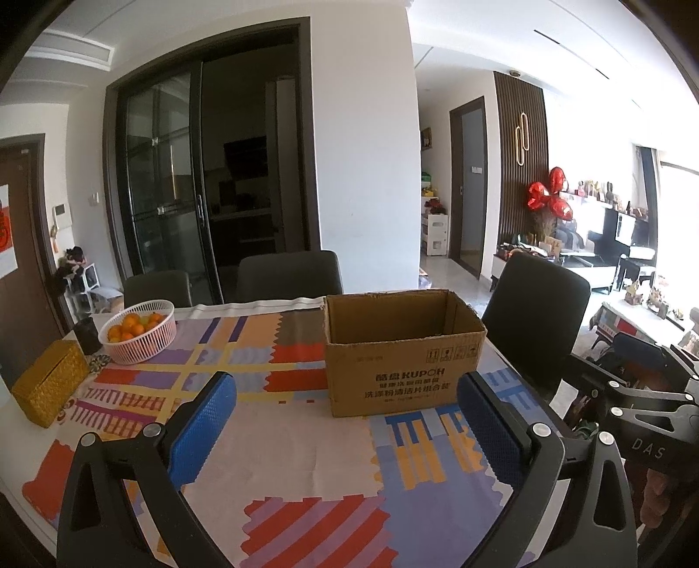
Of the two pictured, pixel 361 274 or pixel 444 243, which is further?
pixel 444 243

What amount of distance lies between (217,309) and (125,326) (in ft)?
1.017

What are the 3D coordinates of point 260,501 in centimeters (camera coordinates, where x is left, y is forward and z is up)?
(11.1, 26.2, -26.6)

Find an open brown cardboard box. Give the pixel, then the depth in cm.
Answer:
(400, 354), 34.7 cm

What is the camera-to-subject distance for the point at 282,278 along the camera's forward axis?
3.025ft

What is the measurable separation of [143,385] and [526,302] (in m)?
1.114

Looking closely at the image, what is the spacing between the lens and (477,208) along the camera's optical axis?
308.6 cm

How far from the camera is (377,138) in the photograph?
4.252 feet

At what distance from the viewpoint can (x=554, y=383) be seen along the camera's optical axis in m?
0.620

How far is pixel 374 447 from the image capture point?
347mm

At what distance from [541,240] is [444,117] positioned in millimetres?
2166

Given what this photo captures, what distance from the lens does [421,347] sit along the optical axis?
0.343 m

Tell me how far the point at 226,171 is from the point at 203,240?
57.87 inches

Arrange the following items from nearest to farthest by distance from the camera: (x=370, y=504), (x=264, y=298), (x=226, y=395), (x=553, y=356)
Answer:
1. (x=226, y=395)
2. (x=370, y=504)
3. (x=553, y=356)
4. (x=264, y=298)

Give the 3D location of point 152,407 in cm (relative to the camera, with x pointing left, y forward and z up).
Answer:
(38.3, 39.6, -21.7)

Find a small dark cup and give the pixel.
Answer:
[88,334]

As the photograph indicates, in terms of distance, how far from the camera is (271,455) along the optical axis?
33.4 cm

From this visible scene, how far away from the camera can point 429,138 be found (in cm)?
359.5

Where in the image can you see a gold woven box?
(48,387)

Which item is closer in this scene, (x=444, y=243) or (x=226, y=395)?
(x=226, y=395)
